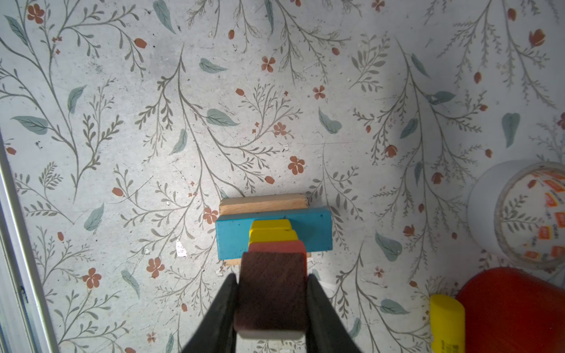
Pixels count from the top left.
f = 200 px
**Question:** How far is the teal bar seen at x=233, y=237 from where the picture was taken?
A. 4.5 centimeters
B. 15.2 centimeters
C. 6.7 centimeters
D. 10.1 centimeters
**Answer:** B.

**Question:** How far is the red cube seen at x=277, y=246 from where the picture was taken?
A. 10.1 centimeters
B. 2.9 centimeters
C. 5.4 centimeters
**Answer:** A.

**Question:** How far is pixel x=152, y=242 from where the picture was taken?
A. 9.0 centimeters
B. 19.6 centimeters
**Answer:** B.

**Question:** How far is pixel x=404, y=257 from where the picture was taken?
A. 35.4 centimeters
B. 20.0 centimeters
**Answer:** B.

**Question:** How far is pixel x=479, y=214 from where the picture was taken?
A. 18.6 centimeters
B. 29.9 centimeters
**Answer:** A.

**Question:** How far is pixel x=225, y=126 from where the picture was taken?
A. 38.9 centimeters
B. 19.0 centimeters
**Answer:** B.

